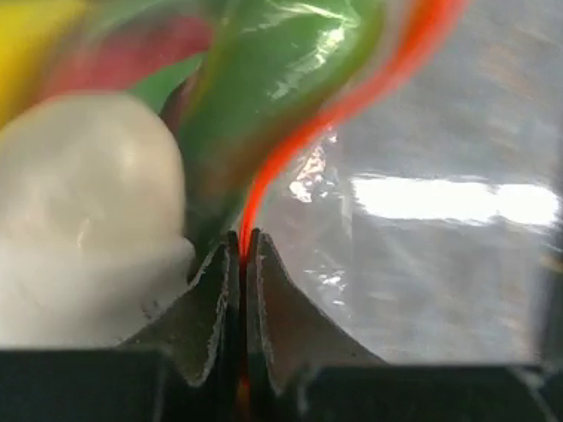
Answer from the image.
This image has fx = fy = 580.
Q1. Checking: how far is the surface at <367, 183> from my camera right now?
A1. About 26.9 centimetres from the camera.

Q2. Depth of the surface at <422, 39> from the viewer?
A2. Estimated at 24.9 centimetres.

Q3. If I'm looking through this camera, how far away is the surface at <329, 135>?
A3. Looks like 26.2 centimetres.

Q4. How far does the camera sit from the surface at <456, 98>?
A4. Looks like 25.7 centimetres.

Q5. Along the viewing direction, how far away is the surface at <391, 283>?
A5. The depth is 28.4 centimetres.

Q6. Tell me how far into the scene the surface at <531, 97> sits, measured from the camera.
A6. 25.7 centimetres.

